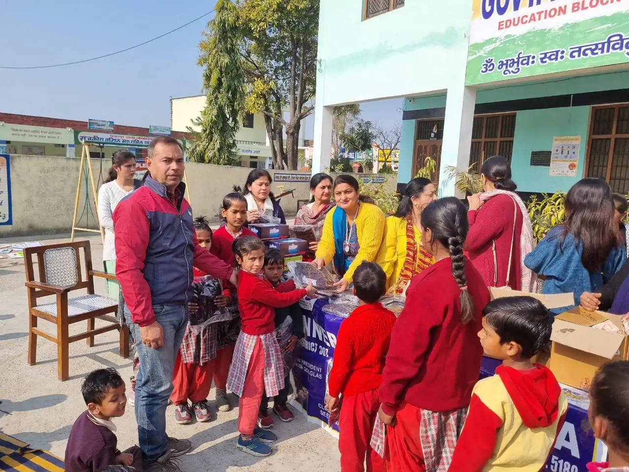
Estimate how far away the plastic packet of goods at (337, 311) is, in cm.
289.1
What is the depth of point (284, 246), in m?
3.676
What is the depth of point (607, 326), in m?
2.156
